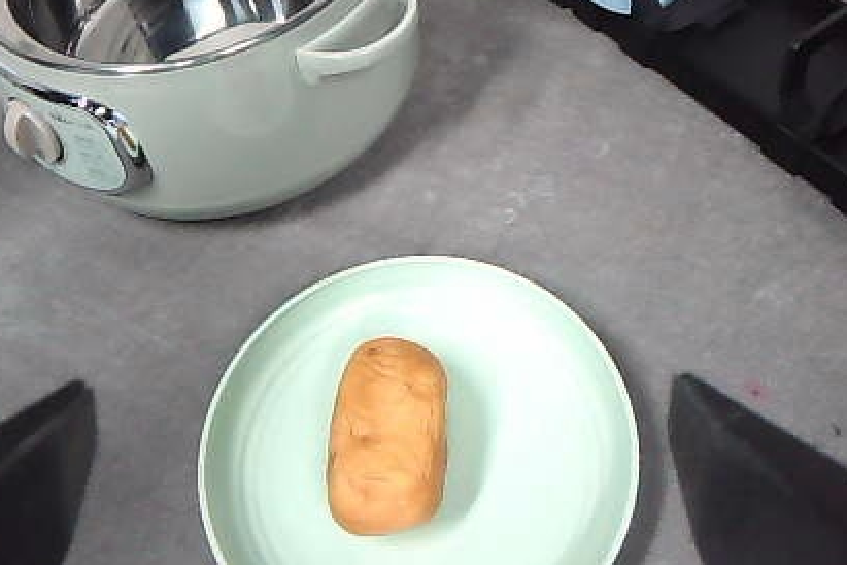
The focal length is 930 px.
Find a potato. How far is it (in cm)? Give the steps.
Position in the image: (390, 415)
Opposite edges: (387, 339), (387, 533)
Apparent span = 533 - 339 = 194 px
Physical span ~ 8.4 cm
Distance from the camera = focal length * physical span / apparent span = 930 * 8.4 / 194 = 40.3 cm
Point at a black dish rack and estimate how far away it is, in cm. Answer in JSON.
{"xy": [761, 69], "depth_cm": 56.4}
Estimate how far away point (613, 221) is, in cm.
51.9
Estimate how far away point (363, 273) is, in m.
0.489
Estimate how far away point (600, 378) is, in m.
0.441
